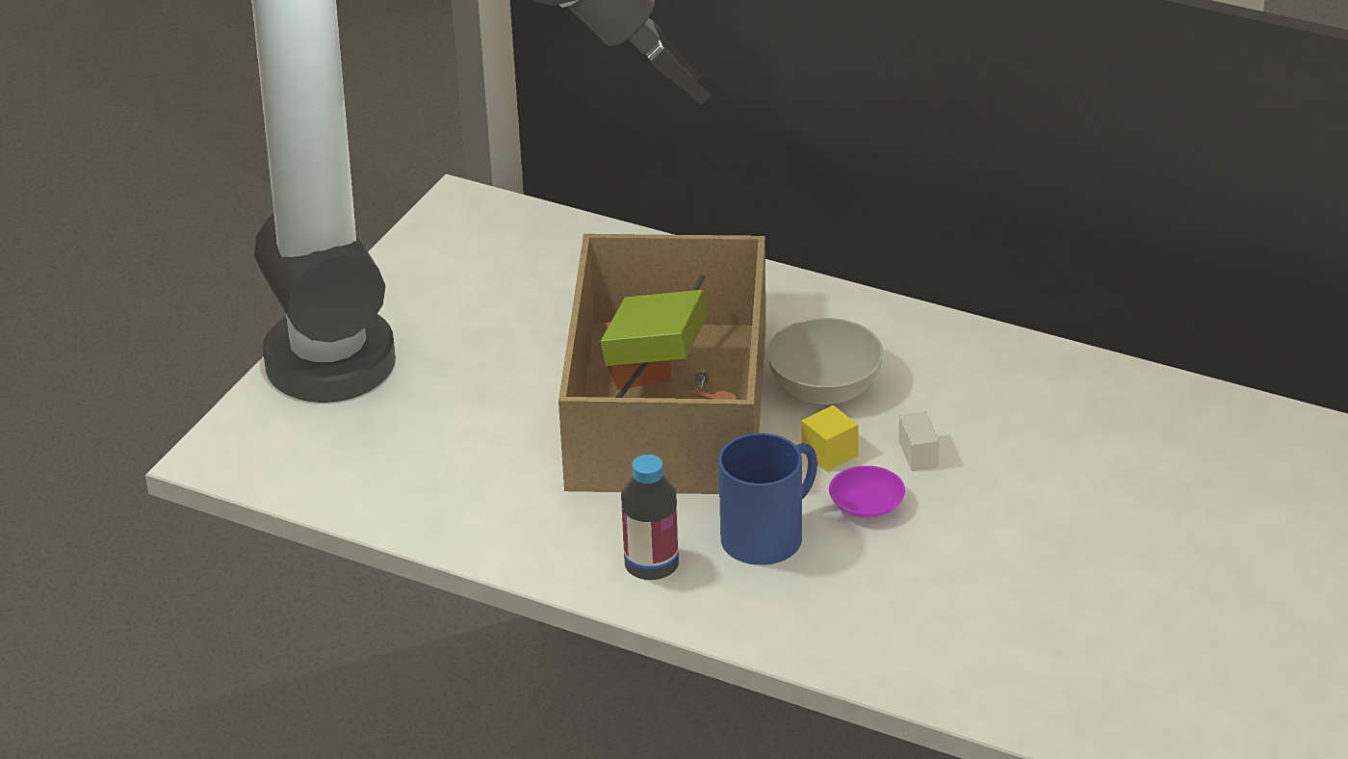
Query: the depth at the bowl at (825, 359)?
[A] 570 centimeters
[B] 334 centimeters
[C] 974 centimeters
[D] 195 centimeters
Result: B
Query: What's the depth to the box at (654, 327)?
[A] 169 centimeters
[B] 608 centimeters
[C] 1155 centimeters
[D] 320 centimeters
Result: D
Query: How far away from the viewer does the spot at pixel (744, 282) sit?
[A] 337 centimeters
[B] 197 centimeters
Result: A
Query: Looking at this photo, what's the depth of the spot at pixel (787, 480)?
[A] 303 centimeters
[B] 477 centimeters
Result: A
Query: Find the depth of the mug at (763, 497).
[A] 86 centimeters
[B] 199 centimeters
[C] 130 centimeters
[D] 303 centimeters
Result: D
